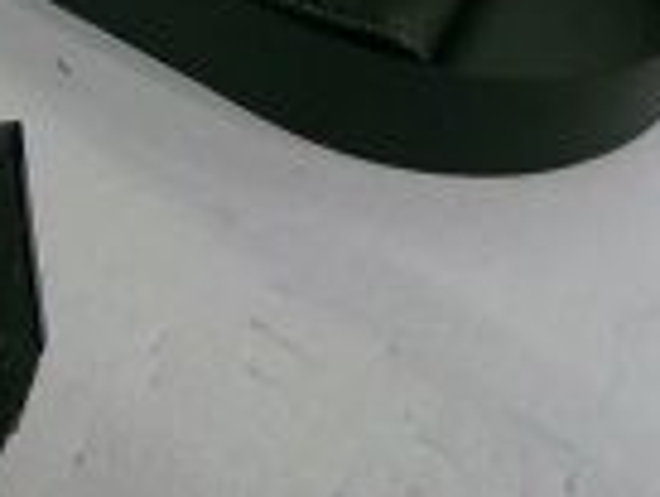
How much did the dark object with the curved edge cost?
I can't tell its price from the photo.
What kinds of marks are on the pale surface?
Small dark specks and faint scratch-like lines
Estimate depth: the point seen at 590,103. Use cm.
22.6 cm.
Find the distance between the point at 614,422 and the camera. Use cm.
19.9 cm.
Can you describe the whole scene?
A blurry close view shows a pale, whitish-grey surface filling most of the picture. A dark object with a rounded edge extends across the top, and part of another dark shape shows at the left edge.
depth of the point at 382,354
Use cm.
20.1 cm.
